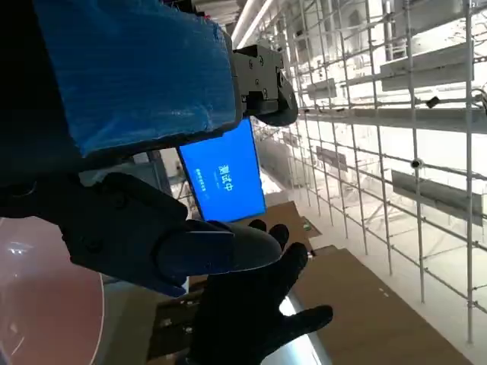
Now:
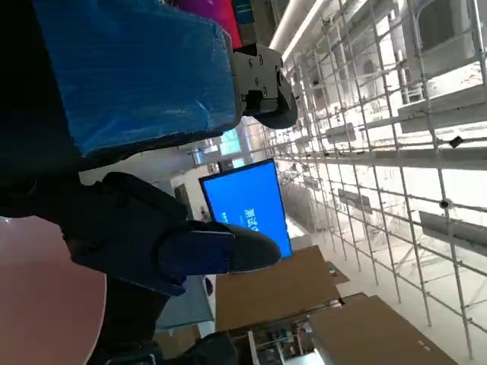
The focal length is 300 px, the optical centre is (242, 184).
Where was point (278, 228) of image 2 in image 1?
[253, 186]
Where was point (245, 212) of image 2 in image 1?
[219, 169]
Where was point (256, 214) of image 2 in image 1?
[231, 170]
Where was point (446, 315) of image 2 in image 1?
[406, 266]
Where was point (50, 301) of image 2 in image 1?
out of view
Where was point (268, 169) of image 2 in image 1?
[244, 125]
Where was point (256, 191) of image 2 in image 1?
[231, 147]
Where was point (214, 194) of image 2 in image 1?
[188, 149]
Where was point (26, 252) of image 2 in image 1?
out of view
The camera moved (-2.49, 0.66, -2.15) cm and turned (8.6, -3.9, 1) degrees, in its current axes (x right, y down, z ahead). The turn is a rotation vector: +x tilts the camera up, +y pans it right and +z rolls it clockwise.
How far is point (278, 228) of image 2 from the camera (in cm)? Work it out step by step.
Match in image 1: (253, 186)
Lens distortion: small
With the camera's turn undone = (253, 186) rotated by (-8.6, 3.9, -1) degrees = (274, 231)
Shift in x = 274 - 278 = -4 px, too small to triangulate
Depth by eye: about 152.3 cm
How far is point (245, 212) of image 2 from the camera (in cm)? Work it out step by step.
Match in image 1: (219, 169)
Lens distortion: small
With the camera's turn undone = (219, 169) rotated by (-8.6, 3.9, -1) degrees = (240, 214)
Shift in x = 240 - 245 = -5 px, too small to triangulate
Depth by eye: about 145.3 cm
